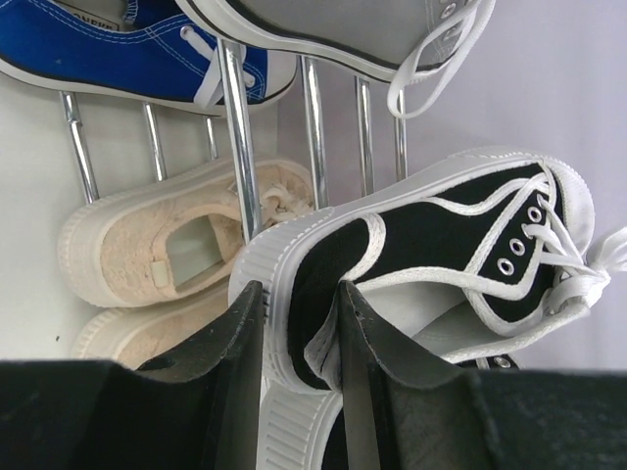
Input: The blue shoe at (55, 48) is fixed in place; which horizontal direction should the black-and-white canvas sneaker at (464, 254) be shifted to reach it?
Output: left
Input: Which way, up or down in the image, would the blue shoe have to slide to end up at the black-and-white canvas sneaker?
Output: down
